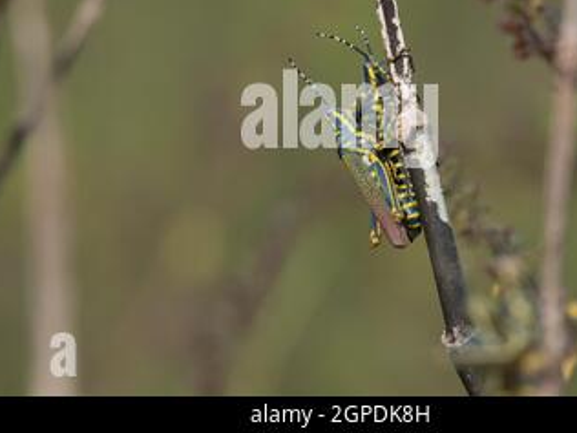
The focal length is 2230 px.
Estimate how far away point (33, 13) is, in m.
0.560
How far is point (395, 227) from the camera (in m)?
0.749
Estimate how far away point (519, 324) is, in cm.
63.3
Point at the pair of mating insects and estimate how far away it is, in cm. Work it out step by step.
Location: (373, 152)
Edges: (340, 37), (400, 247)
Apparent size = √((400 - 340)² + (247 - 37)²) = 218 px
True size ≈ 7.5 cm
Depth = focal length · true size / apparent size = 2230 · 7.5 / 218 = 76.7 cm
